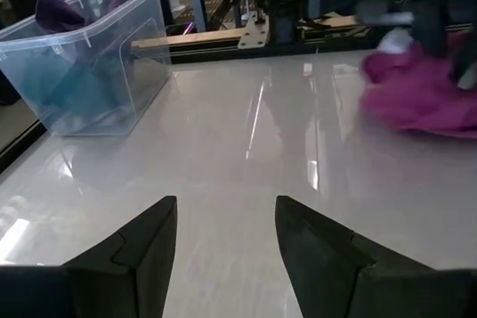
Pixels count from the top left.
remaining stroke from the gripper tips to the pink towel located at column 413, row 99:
200 millimeters.
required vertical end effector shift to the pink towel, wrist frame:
Up: 14 millimeters.
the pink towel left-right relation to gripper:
Right.
